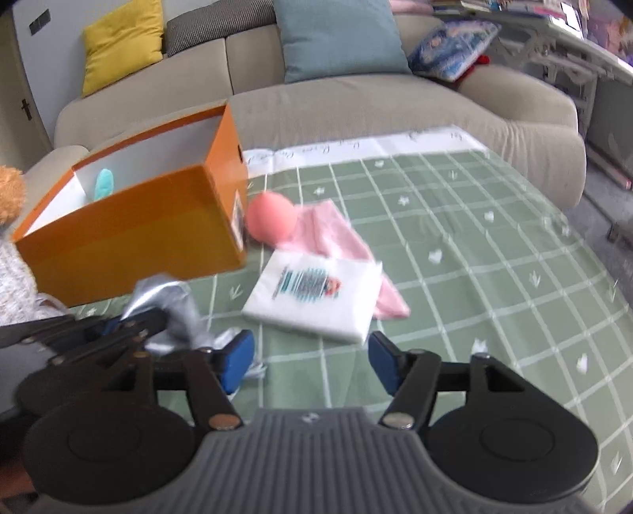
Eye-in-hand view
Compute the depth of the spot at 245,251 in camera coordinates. Around 29.4 centimetres.
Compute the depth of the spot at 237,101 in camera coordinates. Around 77.8 centimetres.
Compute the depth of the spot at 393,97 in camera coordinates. Around 60.2 centimetres.
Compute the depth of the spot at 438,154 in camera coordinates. Around 40.0 centimetres.
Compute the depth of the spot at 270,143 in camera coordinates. Around 52.3 centimetres.
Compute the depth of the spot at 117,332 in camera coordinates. Around 13.2 centimetres.
